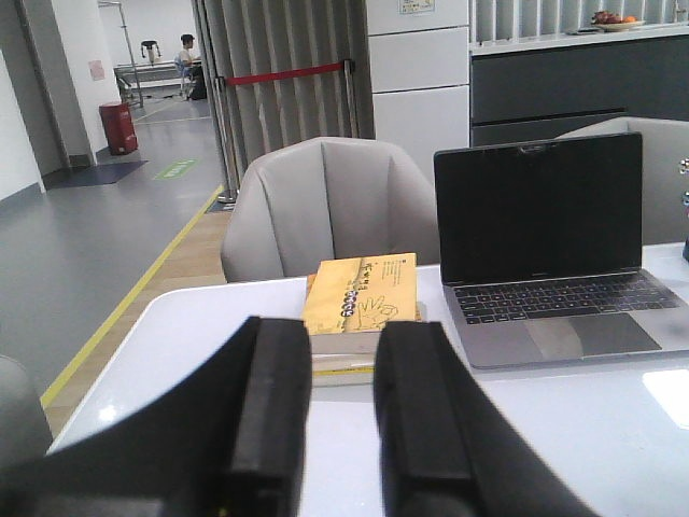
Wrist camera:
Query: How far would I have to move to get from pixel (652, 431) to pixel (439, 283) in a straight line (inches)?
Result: around 14.6 inches
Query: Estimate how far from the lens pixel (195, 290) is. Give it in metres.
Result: around 0.902 metres
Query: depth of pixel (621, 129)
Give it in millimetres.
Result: around 1078 millimetres
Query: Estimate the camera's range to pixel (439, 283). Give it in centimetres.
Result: around 83.4 centimetres
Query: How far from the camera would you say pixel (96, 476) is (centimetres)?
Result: around 6.2 centimetres
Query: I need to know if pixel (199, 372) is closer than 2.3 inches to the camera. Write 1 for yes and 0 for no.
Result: 0
